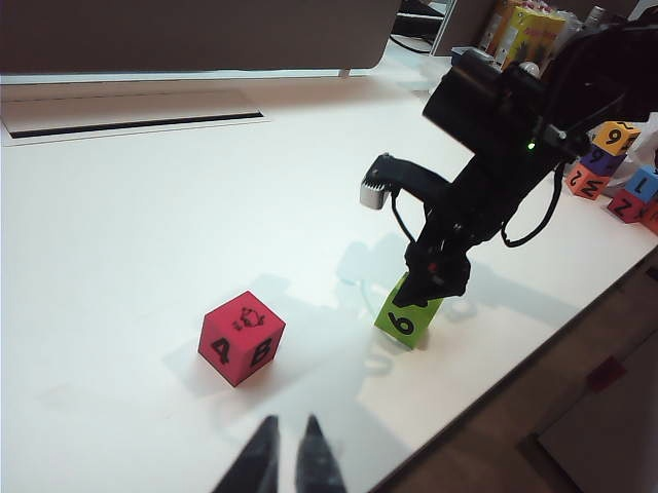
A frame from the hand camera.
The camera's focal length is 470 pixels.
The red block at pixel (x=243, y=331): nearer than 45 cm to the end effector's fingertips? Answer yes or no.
yes

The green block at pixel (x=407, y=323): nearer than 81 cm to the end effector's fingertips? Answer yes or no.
yes

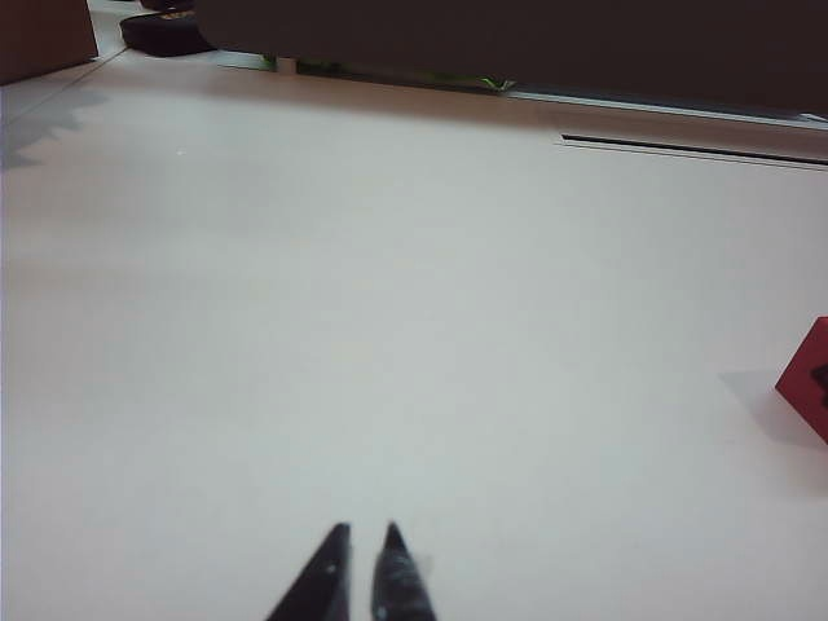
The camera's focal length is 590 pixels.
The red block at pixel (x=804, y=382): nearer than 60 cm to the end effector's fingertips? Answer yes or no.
yes

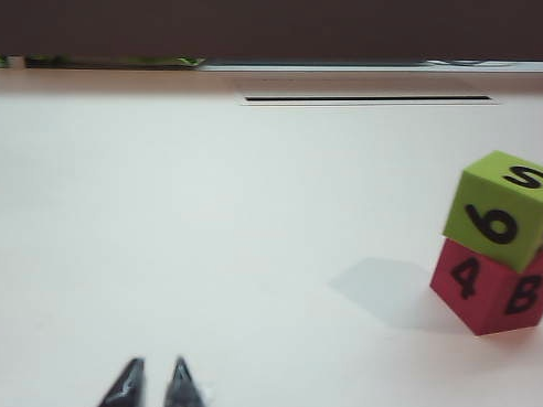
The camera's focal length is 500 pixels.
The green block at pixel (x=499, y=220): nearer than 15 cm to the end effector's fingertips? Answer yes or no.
no

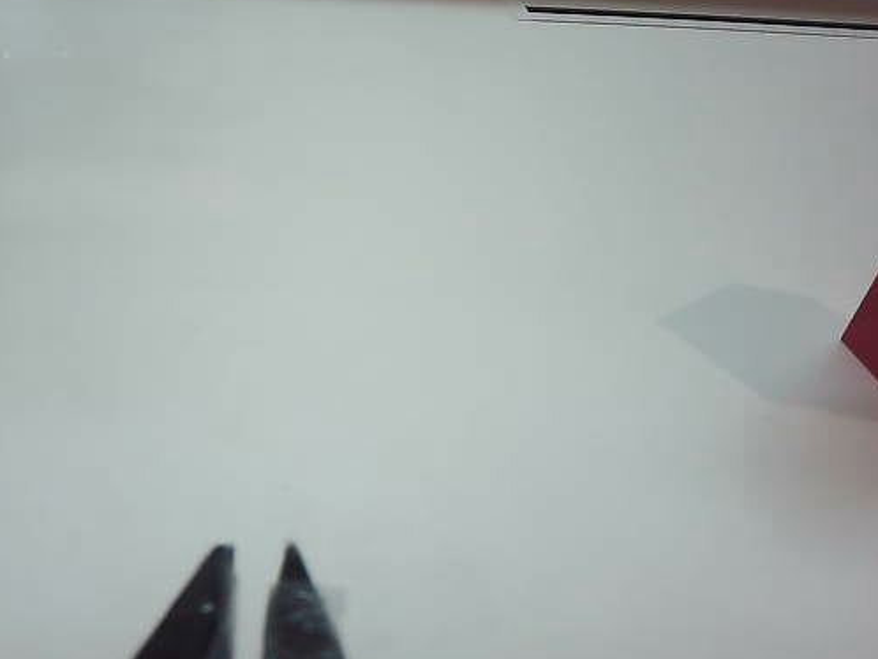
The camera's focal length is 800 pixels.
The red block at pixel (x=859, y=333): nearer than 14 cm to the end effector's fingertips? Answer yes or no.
no

